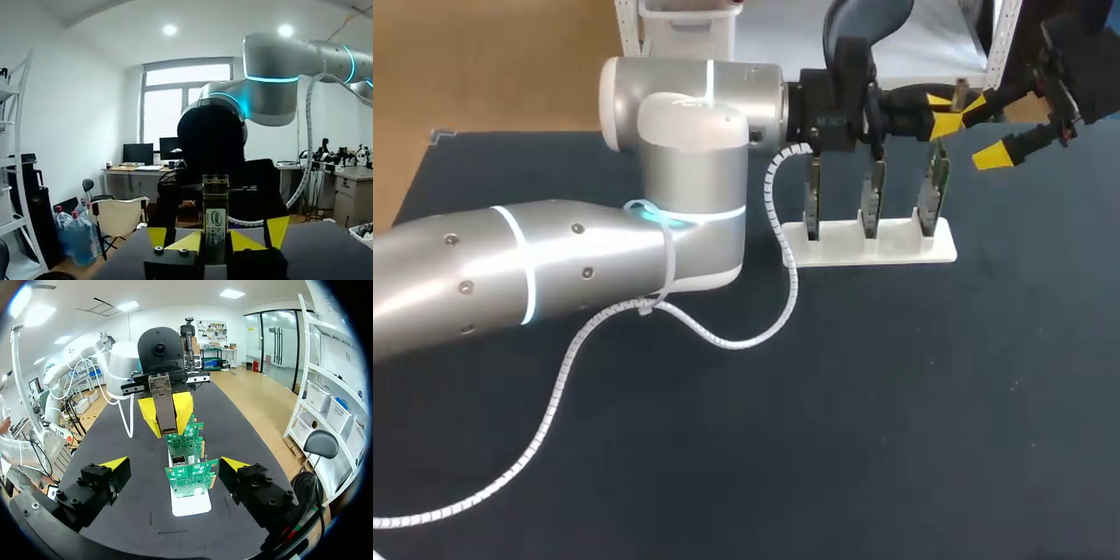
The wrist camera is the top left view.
In this picture, how far from the camera is the module at 215,207?

roughly 0.10 m

Which one is more in the foreground, the spot at pixel 104,185 or the spot at pixel 253,24?

the spot at pixel 253,24

What's the distance between the spot at pixel 151,141 and the spot at pixel 104,185?

roughly 1.17 m

Depth check: which is nearer the camera, the spot at pixel 133,62 or the spot at pixel 279,57?

the spot at pixel 279,57

The spot at pixel 154,265 nearer to the lens than the spot at pixel 183,17? Return a boolean.

true

